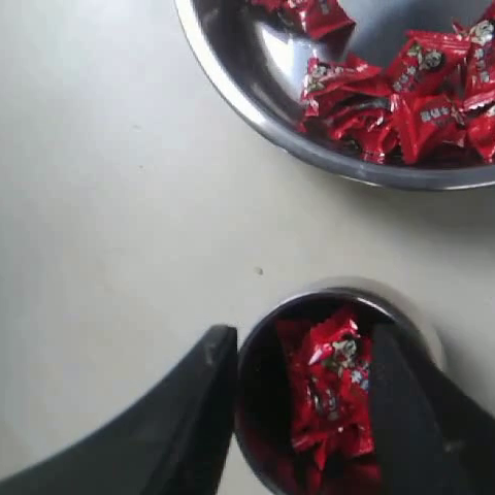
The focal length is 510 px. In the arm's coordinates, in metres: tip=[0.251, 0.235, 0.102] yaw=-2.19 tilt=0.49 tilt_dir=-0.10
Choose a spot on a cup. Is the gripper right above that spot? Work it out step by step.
Cup: at (341, 292)
Where the gripper would land: (340, 334)
Offset right in the image ≈ 0.001 m
Offset up in the image ≈ 0.014 m
Image right, in the arm's axes = (cos(yaw), sin(yaw)) = (cos(-2.19), sin(-2.19)) = (-0.580, -0.814)
Image up, in the arm's axes = (-sin(yaw), cos(yaw)) = (0.814, -0.580)
Move = offset right × image right + offset up × image up = 0.001 × (-0.580, -0.814) + 0.014 × (0.814, -0.580) = (0.011, -0.009) m
Goal = tip + move = (0.251, 0.235) + (0.011, -0.009) = (0.262, 0.226) m
Length of the move = √(0.011² + (-0.009)²) = 0.014 m
Lined up (within 0.02 m)? 0.014 < 0.02, so yes
